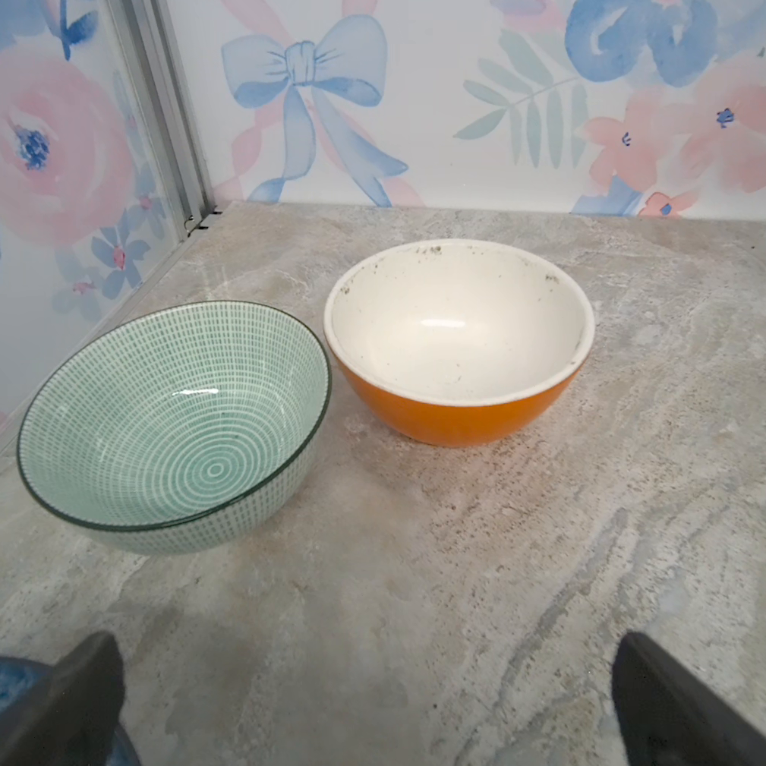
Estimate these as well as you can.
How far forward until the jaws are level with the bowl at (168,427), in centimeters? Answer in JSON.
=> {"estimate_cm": 13.2}
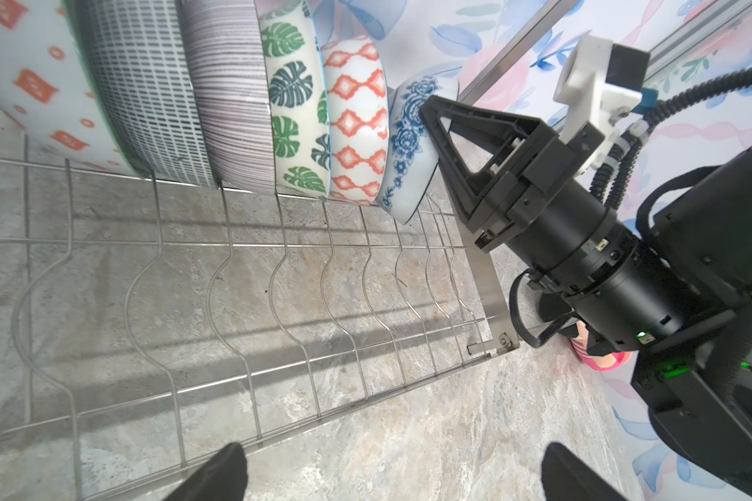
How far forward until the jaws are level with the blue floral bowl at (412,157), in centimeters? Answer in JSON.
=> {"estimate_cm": 17.6}
